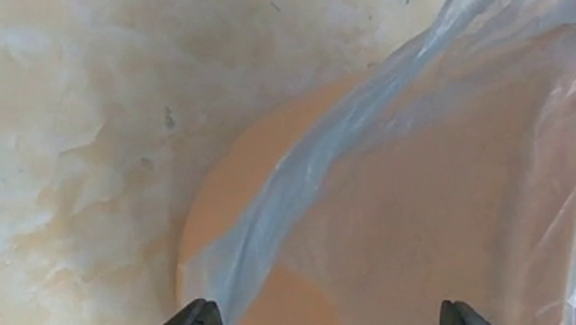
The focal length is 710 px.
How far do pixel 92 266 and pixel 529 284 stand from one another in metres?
0.242

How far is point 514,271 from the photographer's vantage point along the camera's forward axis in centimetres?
15.1

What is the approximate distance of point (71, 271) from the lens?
0.335m

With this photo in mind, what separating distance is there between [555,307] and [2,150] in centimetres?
25.8

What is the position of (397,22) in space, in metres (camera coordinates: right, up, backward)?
(0.070, 0.087, -0.452)

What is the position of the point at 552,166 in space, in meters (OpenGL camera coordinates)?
(0.057, -0.001, -0.151)

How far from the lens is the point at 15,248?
323 mm

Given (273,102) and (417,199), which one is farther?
(273,102)

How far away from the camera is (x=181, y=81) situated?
37.1 cm

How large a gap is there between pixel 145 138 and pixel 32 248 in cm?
7.6

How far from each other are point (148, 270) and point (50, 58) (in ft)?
0.361

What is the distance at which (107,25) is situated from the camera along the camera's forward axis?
0.353 metres

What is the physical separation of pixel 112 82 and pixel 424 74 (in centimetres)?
20.8

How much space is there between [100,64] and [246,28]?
0.084m

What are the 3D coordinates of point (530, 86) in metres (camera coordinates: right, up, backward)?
(0.055, 0.017, -0.158)

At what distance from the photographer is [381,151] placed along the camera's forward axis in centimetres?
19.0

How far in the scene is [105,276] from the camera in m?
0.344

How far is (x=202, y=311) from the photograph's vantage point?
136 mm

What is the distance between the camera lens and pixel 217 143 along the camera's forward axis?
1.245 feet
